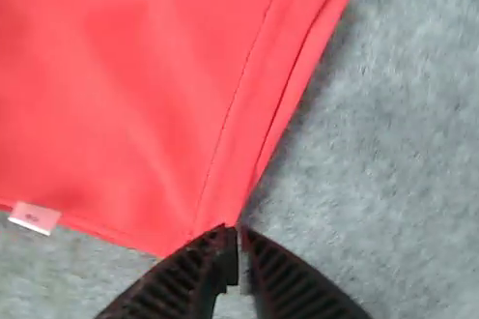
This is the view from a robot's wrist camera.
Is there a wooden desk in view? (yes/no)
no
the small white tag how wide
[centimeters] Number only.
1.1
